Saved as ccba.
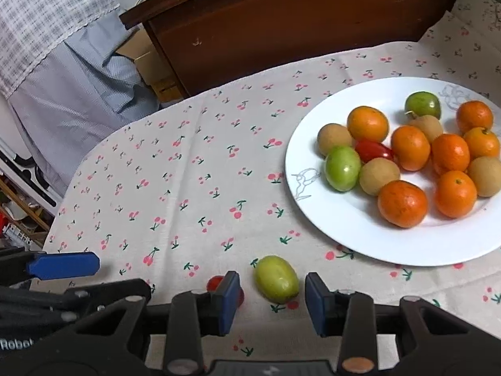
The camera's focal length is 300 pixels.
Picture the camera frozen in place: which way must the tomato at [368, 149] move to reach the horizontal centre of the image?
left
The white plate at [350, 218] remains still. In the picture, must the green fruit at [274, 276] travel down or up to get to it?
up
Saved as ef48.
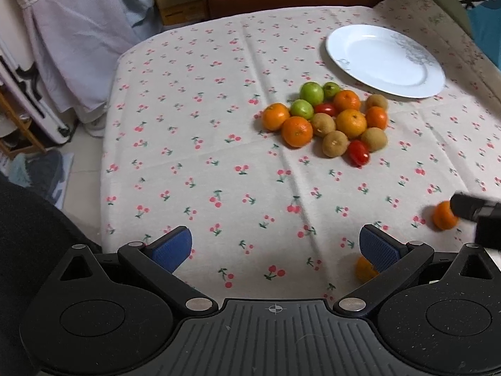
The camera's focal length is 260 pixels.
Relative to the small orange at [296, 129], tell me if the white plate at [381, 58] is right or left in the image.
right
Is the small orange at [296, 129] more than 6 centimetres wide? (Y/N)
N
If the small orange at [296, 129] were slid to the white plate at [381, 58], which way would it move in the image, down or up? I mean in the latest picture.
up
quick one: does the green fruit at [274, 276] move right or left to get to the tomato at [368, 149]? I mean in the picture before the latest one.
right
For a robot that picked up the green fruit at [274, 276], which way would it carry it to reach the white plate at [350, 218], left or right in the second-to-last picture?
right
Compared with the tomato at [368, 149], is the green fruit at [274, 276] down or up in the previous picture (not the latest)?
down
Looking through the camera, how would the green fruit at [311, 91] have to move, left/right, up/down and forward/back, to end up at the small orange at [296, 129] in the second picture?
left: 2.1 centimetres, down: 5.0 centimetres and back: 3.0 centimetres
